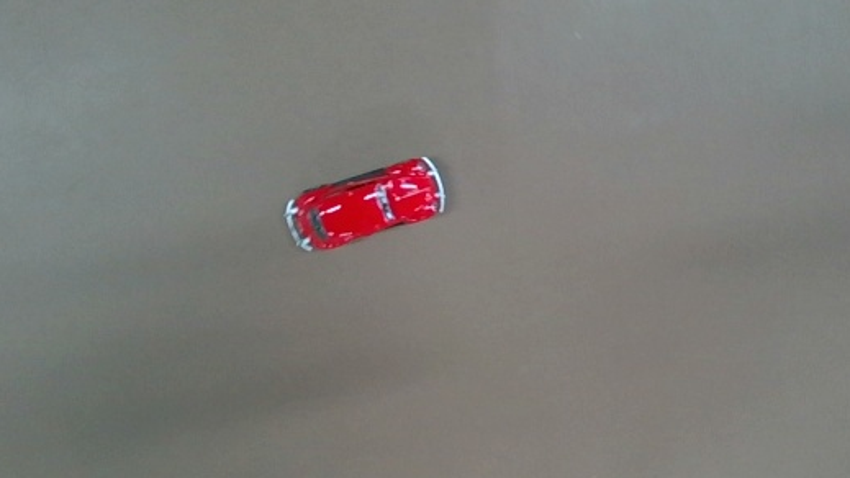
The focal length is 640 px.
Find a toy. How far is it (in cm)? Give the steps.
Pixel: (369, 203)
Edges: (288, 229), (440, 183)
Span in pixels = √((440 - 288)² + (229 - 183)²) = 159 px
Physical span ≈ 12.0 cm
Depth = focal length × physical span / span in pixels = 640 × 12.0 / 159 = 48.3 cm
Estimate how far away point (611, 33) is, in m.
0.468
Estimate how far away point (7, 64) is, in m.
0.430
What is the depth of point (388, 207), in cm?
46.2
